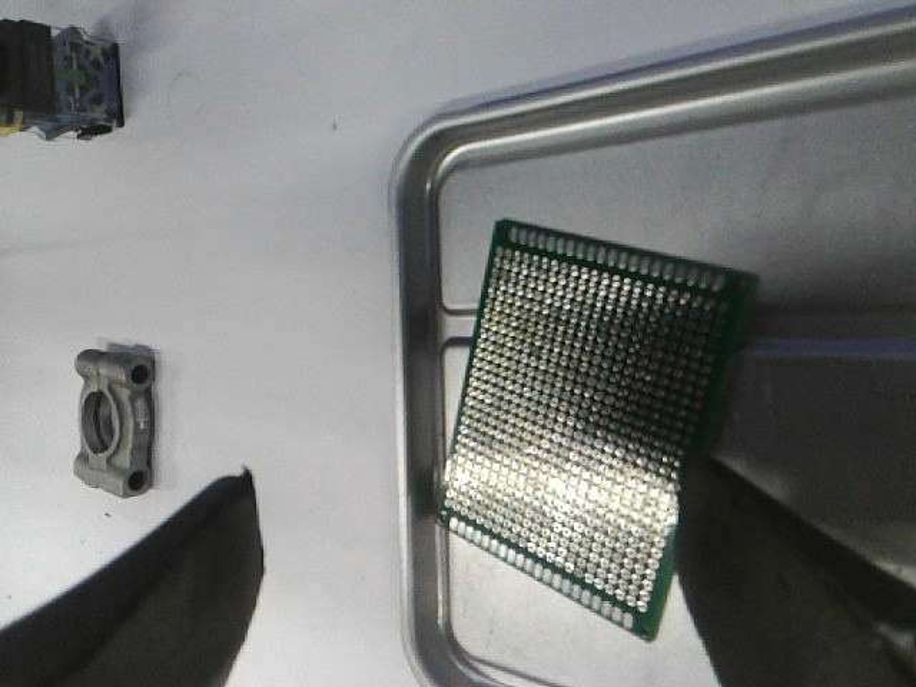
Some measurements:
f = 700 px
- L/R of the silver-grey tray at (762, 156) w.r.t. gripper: right
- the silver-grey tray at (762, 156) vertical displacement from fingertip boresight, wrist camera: up: 0.054 metres
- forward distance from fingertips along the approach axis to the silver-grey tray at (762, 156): 0.038 metres
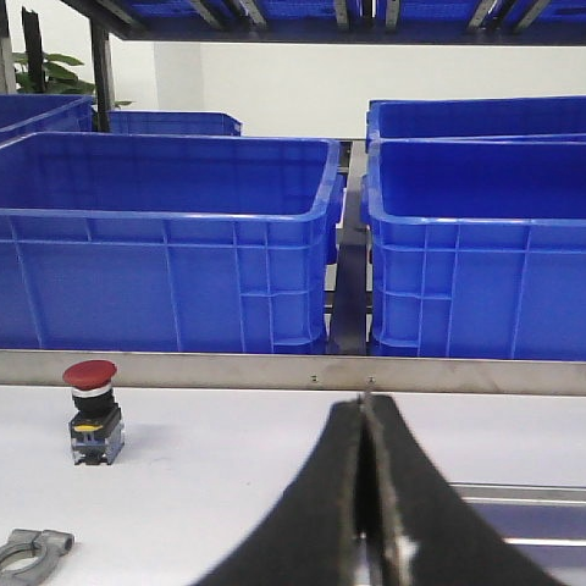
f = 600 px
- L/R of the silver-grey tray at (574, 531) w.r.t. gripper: right
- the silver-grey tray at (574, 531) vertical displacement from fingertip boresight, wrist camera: down: 0.226 metres
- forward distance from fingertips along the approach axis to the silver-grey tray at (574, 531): 0.220 metres
